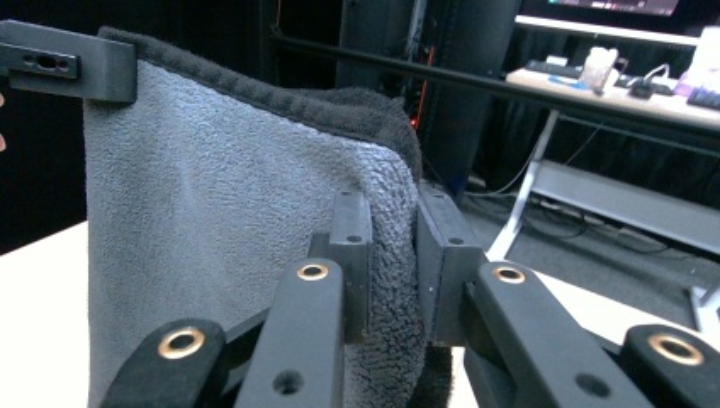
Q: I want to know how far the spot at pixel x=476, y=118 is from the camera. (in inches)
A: That's 59.8 in.
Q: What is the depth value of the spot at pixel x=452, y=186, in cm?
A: The depth is 172.7 cm.
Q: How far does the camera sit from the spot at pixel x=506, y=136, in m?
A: Close to 1.910 m.
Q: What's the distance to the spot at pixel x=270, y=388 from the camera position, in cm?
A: 4.6 cm, roughly.
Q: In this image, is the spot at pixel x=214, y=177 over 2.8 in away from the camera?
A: yes
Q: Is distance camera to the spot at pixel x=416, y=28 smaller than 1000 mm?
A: no
